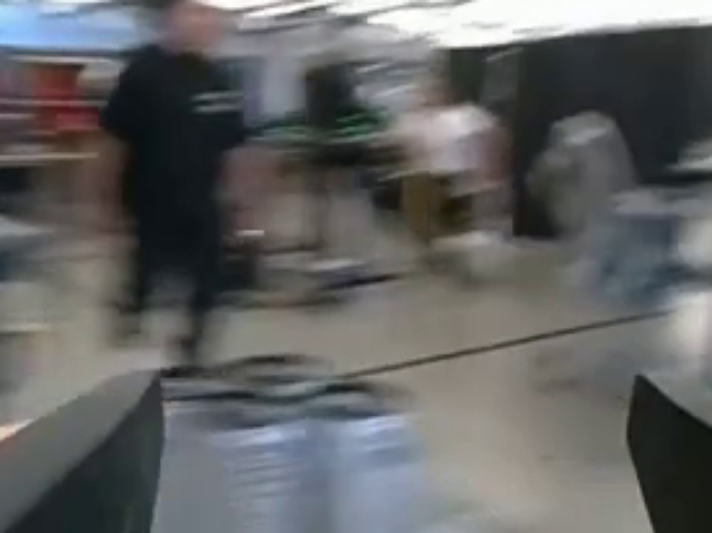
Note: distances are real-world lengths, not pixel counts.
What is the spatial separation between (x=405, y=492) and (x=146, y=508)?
0.366m

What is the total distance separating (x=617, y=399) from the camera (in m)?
3.533

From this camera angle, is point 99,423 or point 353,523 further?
point 353,523

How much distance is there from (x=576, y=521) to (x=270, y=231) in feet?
10.288

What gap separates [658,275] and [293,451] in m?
3.322

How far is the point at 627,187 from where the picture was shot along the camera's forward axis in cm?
344.4

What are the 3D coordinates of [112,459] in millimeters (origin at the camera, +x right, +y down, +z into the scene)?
(-25, 20, 85)

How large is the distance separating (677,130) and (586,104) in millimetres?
482

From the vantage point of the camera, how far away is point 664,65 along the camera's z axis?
323.8 centimetres

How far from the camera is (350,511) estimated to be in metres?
0.427

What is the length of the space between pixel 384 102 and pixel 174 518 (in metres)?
4.515

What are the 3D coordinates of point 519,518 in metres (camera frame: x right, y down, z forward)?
(0.482, 0.752, 2.525)

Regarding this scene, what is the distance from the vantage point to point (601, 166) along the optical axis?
3.463 metres

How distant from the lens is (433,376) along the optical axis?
388.5 cm

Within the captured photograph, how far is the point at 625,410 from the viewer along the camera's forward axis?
3429 mm

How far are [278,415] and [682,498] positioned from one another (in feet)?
1.131

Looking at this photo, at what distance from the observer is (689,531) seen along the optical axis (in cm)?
9.2

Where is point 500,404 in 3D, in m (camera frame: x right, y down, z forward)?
(0.592, 0.570, 3.492)

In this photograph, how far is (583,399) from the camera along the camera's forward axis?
3.556 metres
